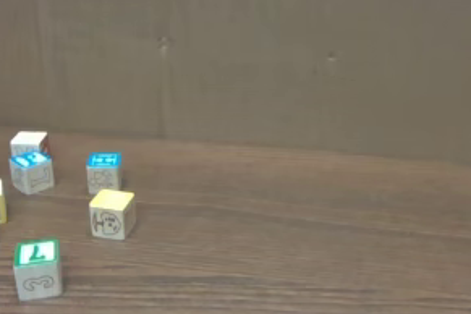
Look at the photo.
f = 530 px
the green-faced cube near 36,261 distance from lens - 368 millimetres.
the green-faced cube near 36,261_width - 31 millimetres.
